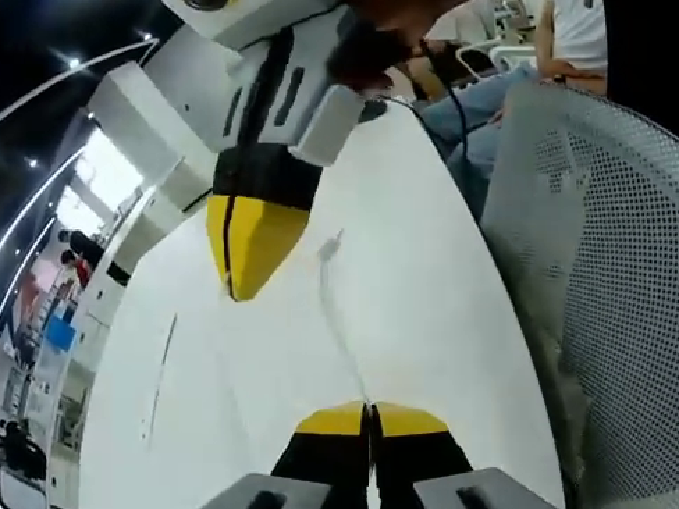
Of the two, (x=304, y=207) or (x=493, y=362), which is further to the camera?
(x=493, y=362)

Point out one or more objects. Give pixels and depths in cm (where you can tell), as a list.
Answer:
- seated person (580, 35)
- long white table (260, 390): 32.2 cm
- clear zip bag (336, 326)

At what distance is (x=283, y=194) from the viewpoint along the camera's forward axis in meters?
0.117

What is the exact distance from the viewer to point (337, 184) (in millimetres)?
518

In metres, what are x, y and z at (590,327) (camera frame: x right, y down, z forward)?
(0.183, 0.052, 0.152)

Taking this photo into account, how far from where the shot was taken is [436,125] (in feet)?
2.828

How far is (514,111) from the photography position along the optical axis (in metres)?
0.206

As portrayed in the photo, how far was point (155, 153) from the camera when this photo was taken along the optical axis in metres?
3.349

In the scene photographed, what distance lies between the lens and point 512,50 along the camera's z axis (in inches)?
31.81

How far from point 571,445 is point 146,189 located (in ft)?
16.223

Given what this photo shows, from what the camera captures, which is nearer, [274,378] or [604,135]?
[604,135]

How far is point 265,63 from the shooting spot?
119mm

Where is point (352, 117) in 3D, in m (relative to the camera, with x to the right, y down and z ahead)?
(0.004, -0.056, 0.112)

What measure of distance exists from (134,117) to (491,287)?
4.330m

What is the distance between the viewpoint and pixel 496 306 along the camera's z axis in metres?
0.237

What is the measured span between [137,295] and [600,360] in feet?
3.762

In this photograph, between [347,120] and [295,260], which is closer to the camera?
[347,120]

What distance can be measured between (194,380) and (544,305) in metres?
0.484
